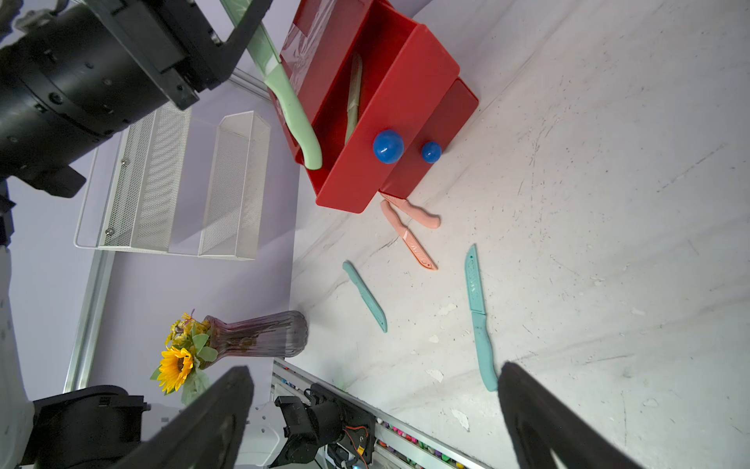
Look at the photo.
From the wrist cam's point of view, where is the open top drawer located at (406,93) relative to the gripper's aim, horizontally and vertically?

right 0.031 m, up 0.084 m

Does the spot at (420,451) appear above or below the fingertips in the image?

below

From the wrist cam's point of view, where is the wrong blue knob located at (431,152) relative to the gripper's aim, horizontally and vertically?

right 0.090 m, up 0.007 m

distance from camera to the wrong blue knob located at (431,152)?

0.399 m

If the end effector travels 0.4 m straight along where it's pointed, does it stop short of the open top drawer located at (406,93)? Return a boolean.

false

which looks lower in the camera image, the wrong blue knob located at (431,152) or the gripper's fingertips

the gripper's fingertips

